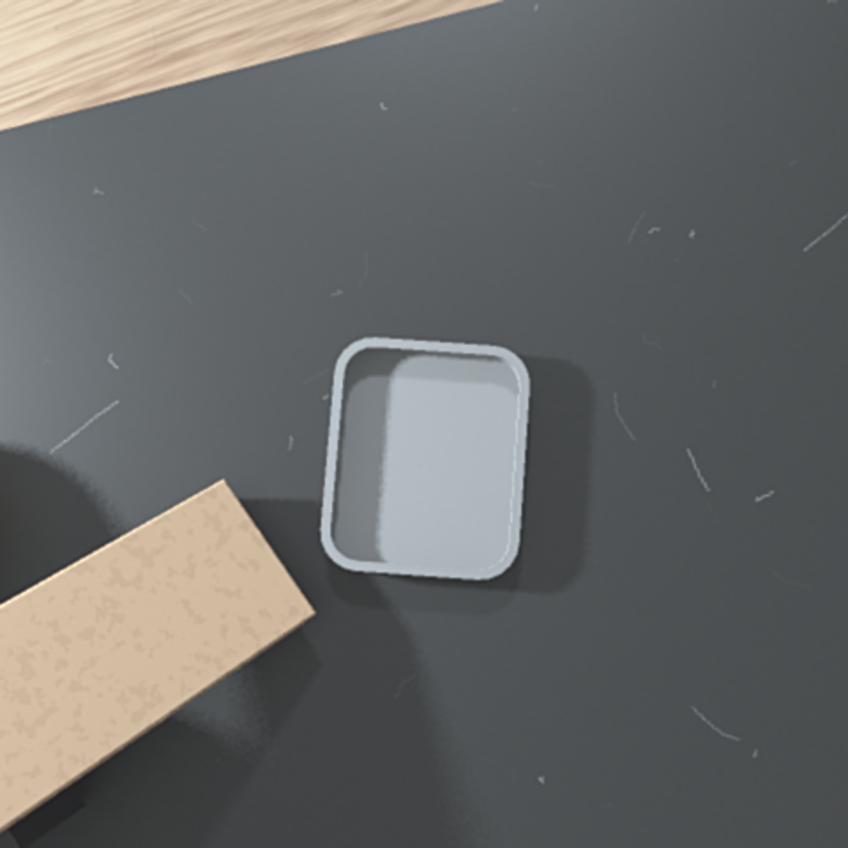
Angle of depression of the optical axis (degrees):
83
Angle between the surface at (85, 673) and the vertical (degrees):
60
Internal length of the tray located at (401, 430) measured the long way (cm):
7.0
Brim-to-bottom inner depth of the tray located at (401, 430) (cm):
0.8
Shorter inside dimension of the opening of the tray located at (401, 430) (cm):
5.8
